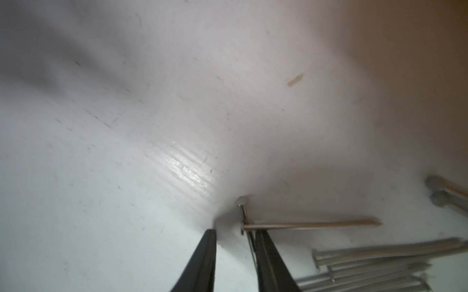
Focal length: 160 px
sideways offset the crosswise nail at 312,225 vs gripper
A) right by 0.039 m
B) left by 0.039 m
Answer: A
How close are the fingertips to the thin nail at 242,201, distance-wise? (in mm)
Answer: 25 mm
